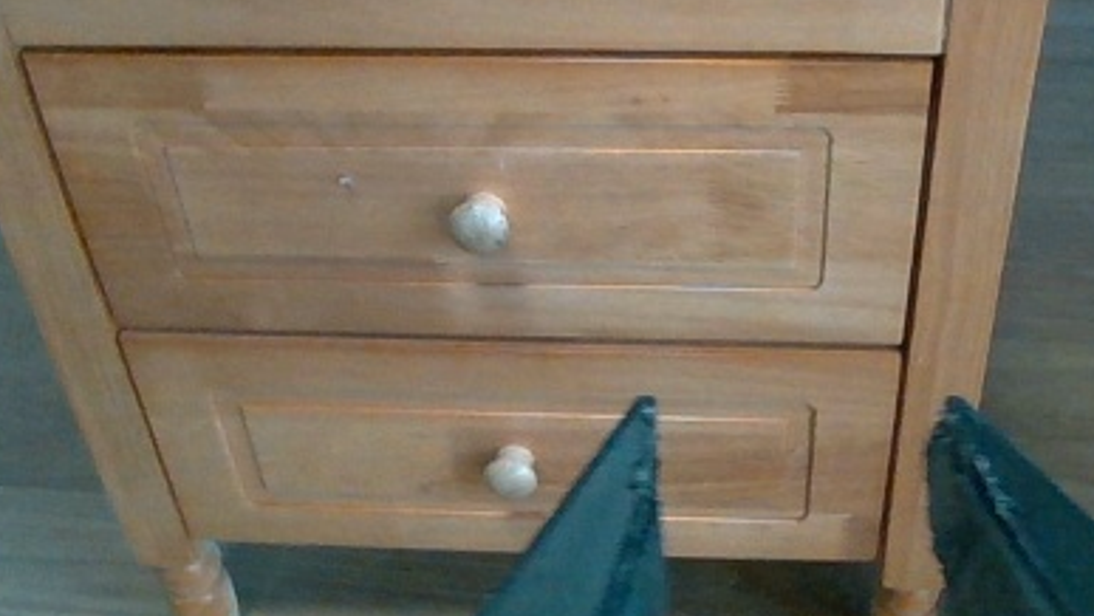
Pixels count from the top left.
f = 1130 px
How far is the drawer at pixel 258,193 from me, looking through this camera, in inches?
Its depth is about 19.2 in.
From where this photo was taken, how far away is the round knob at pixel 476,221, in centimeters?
The round knob at pixel 476,221 sits about 46.8 cm away.
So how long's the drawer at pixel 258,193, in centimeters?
I'd put the drawer at pixel 258,193 at 36.8 cm.
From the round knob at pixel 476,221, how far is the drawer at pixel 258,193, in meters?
Around 0.101 m, point to point.
